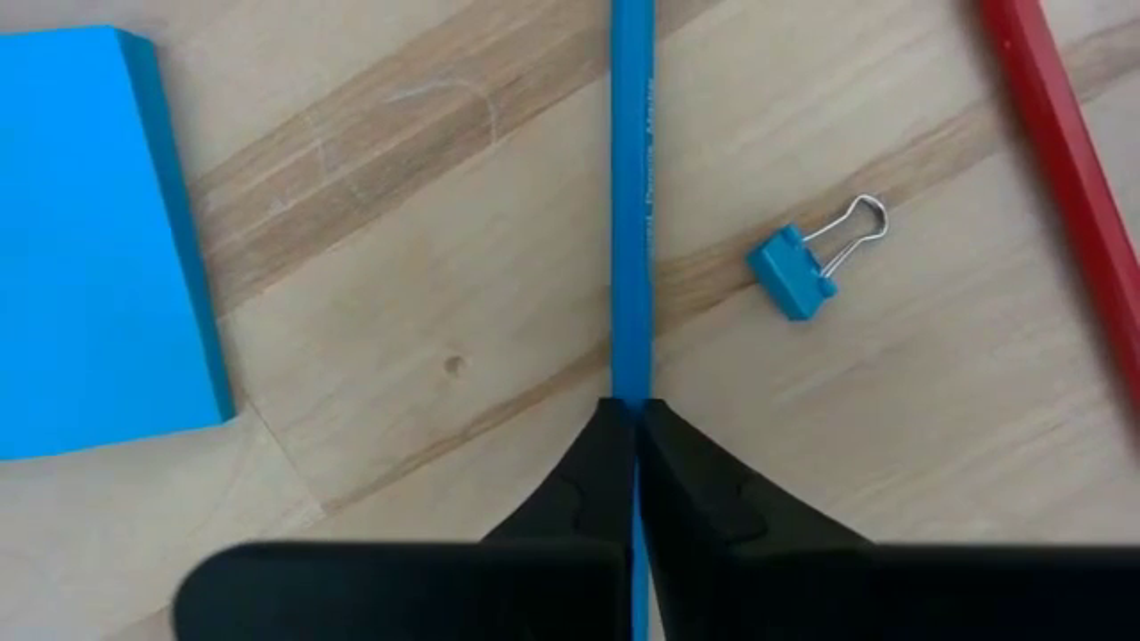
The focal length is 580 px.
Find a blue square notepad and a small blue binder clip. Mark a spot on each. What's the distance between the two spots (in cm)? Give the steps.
Blue square notepad: at (113, 376), depth ≈ 11.0 cm
Small blue binder clip: at (797, 282), depth ≈ 10.1 cm
Difference across the image ≈ 12.9 cm
Depth difference = 11.0 − 10.1 = 0.9 cm
Straight-line distance = √(difference across the image² + depth difference²) = √(12.9² + 0.9²) = 12.9 cm
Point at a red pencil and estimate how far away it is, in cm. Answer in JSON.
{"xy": [1019, 32], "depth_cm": 9.3}
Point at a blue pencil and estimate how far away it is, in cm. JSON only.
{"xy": [631, 154], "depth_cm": 9.9}
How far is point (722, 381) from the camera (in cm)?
11.0
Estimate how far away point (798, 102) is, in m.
0.099
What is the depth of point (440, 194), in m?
0.107
